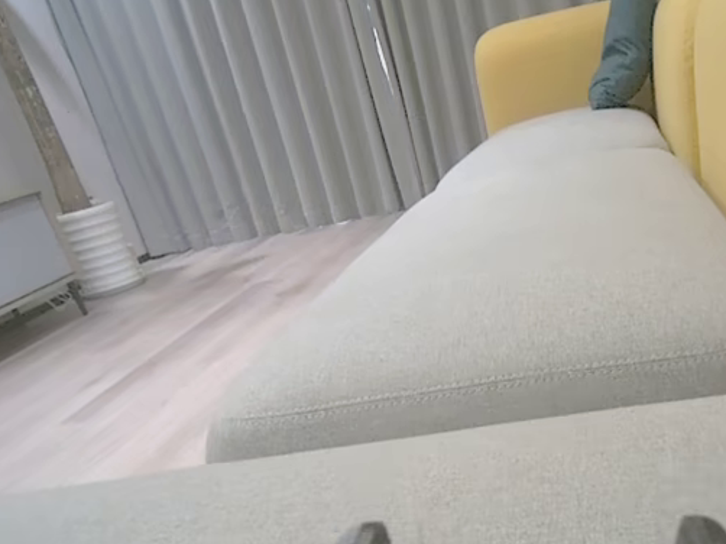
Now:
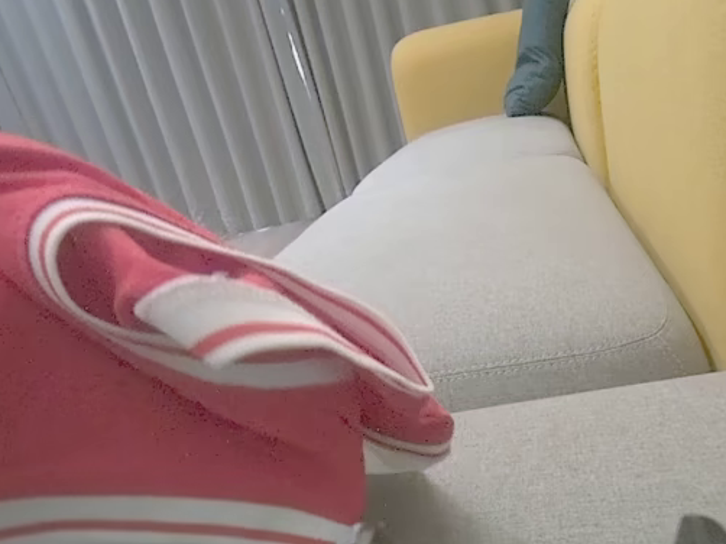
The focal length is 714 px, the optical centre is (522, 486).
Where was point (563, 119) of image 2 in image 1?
[649, 111]
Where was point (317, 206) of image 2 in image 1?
[396, 199]
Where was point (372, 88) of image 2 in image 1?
[454, 83]
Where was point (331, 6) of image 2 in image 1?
[416, 0]
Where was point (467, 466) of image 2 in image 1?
[597, 475]
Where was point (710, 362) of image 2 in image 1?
out of view
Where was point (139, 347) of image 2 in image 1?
moved
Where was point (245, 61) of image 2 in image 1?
[330, 56]
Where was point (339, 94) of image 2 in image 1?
[420, 88]
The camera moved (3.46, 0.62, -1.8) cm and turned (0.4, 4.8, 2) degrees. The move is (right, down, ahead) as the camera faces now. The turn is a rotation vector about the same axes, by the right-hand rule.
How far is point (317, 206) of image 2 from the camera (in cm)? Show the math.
In image 1: (396, 199)
Lens distortion: small
With the camera's turn undone = (396, 199) rotated by (-0.4, -4.8, -2) degrees = (324, 205)
Shift in x = 324 - 317 = 7 px, too small to triangulate
Depth by eye ≈ 361.0 cm
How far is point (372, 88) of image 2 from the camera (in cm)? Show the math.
In image 1: (454, 83)
Lens distortion: small
With the camera's turn undone = (454, 83) rotated by (-0.4, -4.8, -2) degrees = (379, 88)
Shift in x = 379 - 372 = 7 px, too small to triangulate
Depth by eye ≈ 337.2 cm
